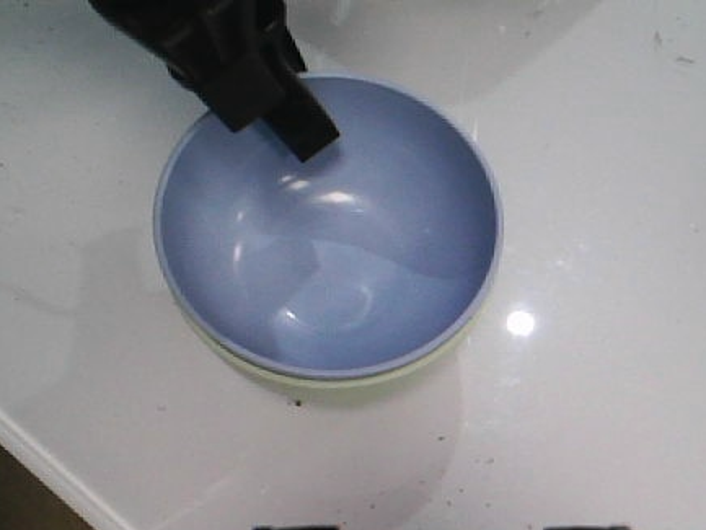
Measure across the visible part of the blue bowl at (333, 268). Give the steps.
True size ≈ 13.5 cm
Opposite edges: (175, 293), (488, 172)
Apparent size = sqrt((488 - 175)^2 + (293 - 172)^2) = 336 px
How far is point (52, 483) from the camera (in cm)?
33.7
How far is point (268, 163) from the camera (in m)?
0.353
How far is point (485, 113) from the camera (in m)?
0.446
